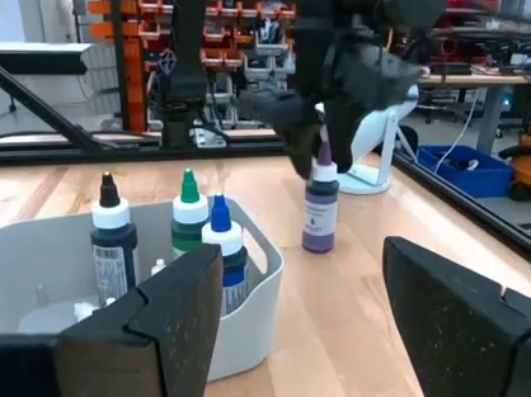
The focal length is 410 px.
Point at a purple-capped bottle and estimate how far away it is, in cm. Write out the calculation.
Pixel: (323, 185)
Opposite edges: (317, 252), (325, 142)
Span in pixels = √((325 − 317)² + (252 − 142)²) = 110 px
Real span ≈ 11.8 cm
Depth = focal length × real span / span in pixels = 410 × 11.8 / 110 = 44.0 cm
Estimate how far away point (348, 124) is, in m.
0.420
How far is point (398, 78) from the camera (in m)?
0.341
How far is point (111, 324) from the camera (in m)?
0.060
